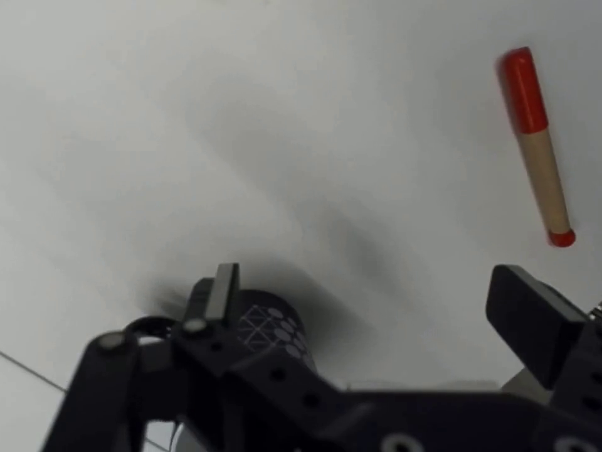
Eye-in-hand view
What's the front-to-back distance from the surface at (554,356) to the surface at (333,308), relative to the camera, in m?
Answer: 0.192 m
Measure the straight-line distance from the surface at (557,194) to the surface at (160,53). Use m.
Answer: 0.256 m
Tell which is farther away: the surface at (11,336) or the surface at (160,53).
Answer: the surface at (11,336)
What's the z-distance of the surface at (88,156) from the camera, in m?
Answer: 0.264 m
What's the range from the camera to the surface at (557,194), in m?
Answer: 0.301 m
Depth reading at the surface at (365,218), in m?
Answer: 0.303 m
